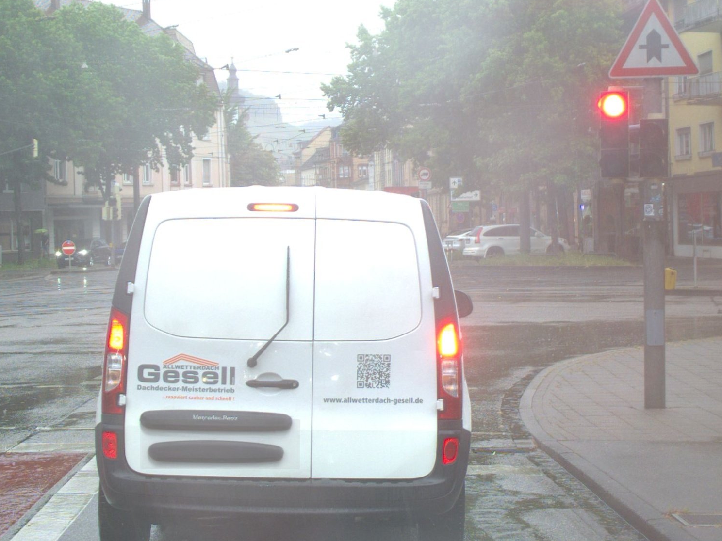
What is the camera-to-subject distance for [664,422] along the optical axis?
15.0 meters

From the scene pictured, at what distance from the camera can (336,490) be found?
738cm

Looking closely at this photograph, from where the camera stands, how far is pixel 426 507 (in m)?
7.36

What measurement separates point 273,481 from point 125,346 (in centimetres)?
92

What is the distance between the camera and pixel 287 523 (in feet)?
24.2

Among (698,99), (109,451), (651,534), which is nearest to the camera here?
(109,451)

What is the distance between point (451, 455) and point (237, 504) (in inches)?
38.3

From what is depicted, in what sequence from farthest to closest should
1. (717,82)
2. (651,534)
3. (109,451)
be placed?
(717,82) > (651,534) > (109,451)

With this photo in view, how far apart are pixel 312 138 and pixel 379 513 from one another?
5.51 ft

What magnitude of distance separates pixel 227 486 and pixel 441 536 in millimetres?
1000

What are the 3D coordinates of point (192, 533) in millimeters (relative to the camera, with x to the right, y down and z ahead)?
(-758, 1176, 7450)

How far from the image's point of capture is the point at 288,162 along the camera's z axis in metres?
7.47

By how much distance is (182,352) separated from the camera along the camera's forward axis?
24.5 ft

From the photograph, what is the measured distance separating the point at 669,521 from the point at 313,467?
259 centimetres

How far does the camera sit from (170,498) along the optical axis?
7.38 metres

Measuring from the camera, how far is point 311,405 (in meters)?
7.40

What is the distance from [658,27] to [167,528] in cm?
931

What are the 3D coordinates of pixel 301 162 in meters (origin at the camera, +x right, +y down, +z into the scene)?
(-0.27, -0.48, 7.41)

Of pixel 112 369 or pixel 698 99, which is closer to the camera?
pixel 112 369

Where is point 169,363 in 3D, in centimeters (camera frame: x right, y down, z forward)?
(-86, 41, 743)

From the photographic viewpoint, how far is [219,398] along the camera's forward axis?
293 inches

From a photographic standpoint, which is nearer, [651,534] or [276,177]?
[276,177]
